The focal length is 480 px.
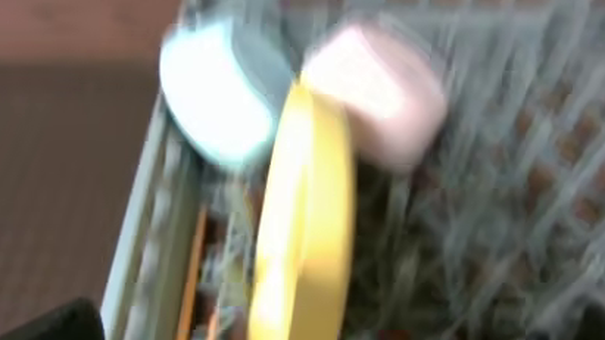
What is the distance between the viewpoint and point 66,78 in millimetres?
494

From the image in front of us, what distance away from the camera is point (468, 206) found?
37.7 cm

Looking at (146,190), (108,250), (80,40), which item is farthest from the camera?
(80,40)

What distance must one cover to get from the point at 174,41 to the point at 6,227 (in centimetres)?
21.2

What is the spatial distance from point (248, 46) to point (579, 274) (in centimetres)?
29.5

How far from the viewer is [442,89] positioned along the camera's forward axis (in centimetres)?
36.8

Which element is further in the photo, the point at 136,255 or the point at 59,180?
the point at 59,180

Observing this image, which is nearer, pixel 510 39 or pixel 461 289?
pixel 461 289

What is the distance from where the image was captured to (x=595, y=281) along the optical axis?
1.101 ft

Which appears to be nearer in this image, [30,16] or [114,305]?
[114,305]

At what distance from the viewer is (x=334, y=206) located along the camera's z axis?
0.600 feet

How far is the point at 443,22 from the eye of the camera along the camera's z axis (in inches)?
17.41

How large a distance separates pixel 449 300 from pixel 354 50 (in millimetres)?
191

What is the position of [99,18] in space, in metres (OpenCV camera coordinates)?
(-0.227, -0.170, 0.549)

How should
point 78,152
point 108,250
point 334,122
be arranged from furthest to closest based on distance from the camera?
point 78,152 > point 108,250 > point 334,122

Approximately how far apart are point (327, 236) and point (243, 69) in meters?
0.180

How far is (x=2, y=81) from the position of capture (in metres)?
0.495

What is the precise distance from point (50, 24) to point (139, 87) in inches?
6.27

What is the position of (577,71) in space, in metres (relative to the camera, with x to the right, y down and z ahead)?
(0.262, -0.094, 0.436)

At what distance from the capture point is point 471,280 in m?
0.346

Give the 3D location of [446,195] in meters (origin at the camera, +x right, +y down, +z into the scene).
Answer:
(0.119, 0.021, 0.385)

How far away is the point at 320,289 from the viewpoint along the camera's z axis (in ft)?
0.574

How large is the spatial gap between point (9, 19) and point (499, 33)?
53.2 centimetres
